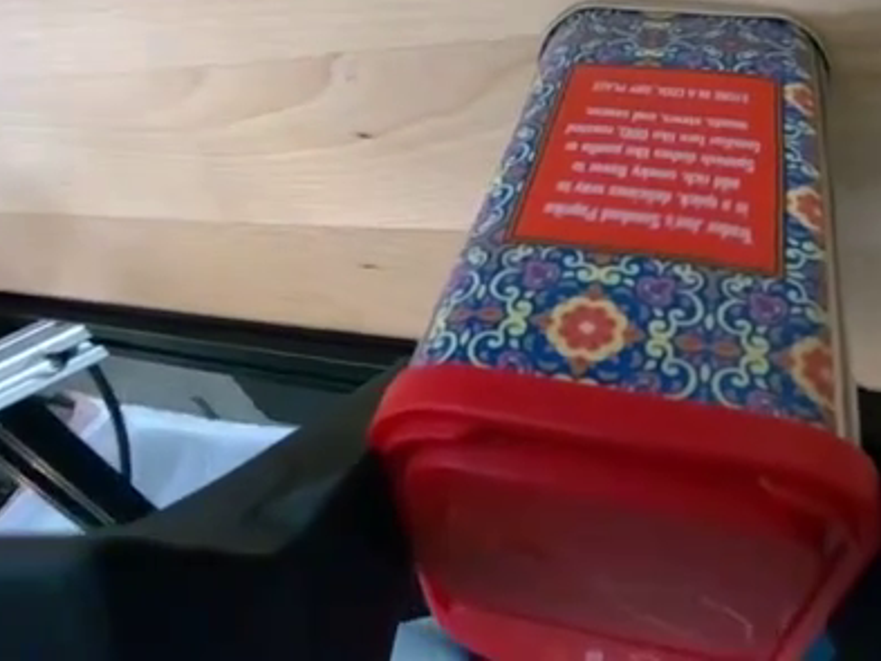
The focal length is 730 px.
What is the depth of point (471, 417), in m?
0.064
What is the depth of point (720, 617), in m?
0.074
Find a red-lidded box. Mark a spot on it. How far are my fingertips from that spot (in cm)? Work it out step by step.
Where the fingertips would meet: pixel (611, 380), depth ~ 10.9 cm
Red-lidded box: pixel (617, 424), depth ~ 6.1 cm
Forward = object depth - fingertip depth = 6.1 - 10.9 = -4.8 cm
Right of the fingertips ~ -0.4 cm
Down from the fingertips ~ -0.4 cm
Distance = sqrt(forward**2 + right**2 + down**2) = sqrt((-4.8)**2 + (-0.4)**2 + (-0.4)**2) = 4.8 cm
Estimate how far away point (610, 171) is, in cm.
8.5
